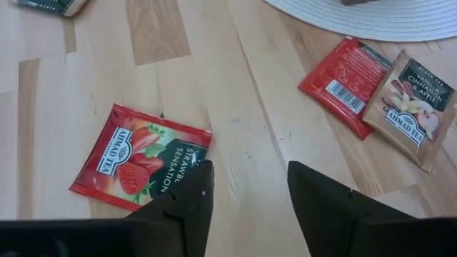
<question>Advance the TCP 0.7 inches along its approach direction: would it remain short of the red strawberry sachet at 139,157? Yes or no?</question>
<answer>yes</answer>
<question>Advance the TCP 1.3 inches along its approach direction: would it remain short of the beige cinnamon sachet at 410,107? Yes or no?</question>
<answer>yes</answer>
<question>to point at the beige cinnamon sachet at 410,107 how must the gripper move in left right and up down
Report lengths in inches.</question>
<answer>About 5.1 inches to the right and 0.4 inches up.</answer>
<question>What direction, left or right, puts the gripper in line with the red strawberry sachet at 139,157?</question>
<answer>Left, judging by the image.</answer>
